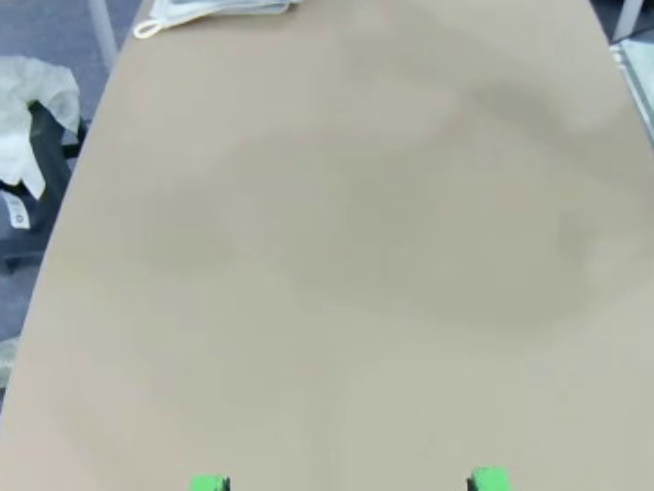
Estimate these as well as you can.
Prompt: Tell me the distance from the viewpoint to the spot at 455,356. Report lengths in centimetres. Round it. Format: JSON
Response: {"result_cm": 50}

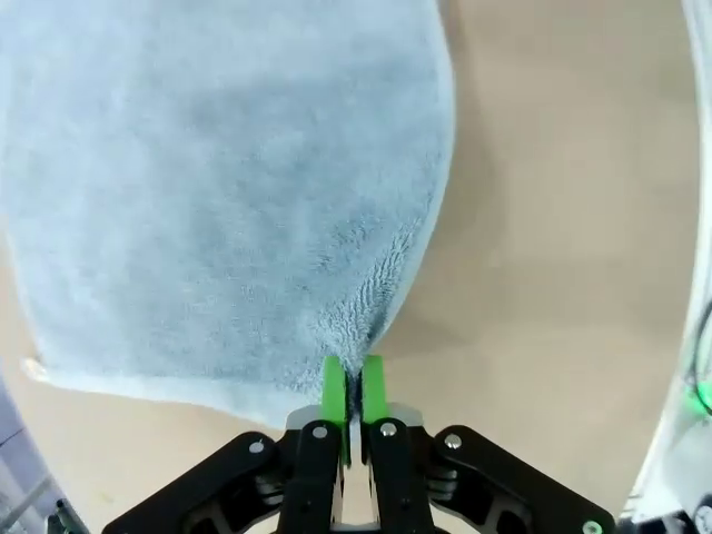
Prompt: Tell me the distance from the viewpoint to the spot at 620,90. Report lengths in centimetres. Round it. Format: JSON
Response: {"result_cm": 16}

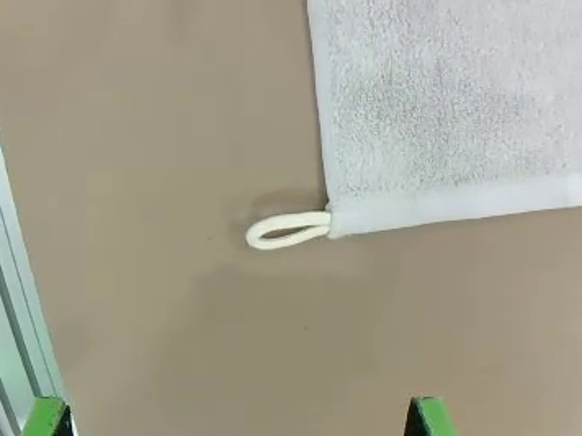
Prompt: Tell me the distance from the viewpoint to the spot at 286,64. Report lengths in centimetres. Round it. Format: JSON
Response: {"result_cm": 24}

